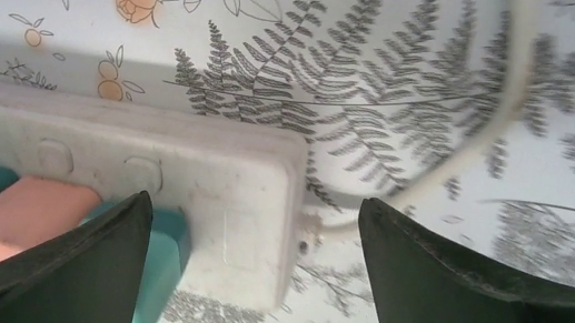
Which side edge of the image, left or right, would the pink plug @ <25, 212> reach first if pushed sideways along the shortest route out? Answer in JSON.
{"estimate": "left"}
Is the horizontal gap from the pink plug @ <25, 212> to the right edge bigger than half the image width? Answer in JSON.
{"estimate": "yes"}
